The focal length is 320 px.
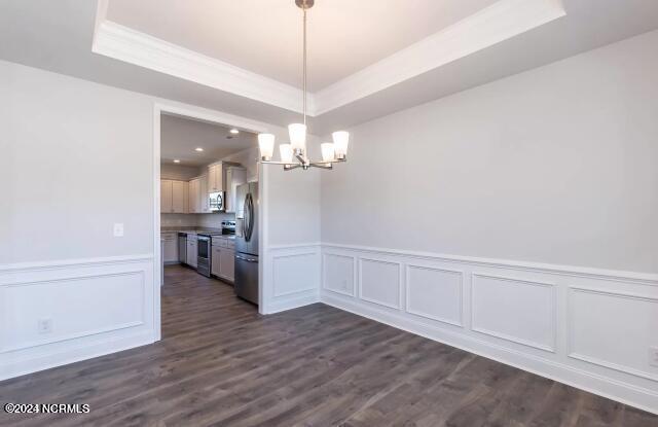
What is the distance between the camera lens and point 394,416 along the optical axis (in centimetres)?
214

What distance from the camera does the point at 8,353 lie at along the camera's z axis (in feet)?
8.55

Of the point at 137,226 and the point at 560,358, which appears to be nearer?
the point at 560,358

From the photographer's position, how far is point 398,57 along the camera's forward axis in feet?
9.78

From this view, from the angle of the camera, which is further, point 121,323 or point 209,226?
point 209,226

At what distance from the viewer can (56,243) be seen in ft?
9.28

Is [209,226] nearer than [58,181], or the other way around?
[58,181]

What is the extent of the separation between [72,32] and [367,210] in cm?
326

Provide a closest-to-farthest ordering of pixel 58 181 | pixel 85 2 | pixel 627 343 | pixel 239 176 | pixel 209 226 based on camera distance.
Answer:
pixel 85 2, pixel 627 343, pixel 58 181, pixel 239 176, pixel 209 226

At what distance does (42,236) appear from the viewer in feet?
9.08

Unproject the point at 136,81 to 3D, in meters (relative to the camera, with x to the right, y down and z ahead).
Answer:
(-1.81, -1.24, 2.98)

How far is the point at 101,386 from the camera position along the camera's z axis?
2.48 m

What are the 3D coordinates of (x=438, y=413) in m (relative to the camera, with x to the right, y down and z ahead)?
(0.75, 1.37, 2.18)

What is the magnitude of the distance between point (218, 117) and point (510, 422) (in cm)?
395

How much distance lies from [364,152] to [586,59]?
92.9 inches

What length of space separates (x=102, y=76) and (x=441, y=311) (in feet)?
13.2

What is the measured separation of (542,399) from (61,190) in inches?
169

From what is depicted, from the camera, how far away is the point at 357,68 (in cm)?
328

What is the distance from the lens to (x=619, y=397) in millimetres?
2307

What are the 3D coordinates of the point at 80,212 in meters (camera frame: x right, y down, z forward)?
(-2.30, -0.01, 2.94)

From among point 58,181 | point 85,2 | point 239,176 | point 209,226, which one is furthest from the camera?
point 209,226

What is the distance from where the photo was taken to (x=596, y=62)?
95.2 inches

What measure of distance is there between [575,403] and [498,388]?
19.2 inches
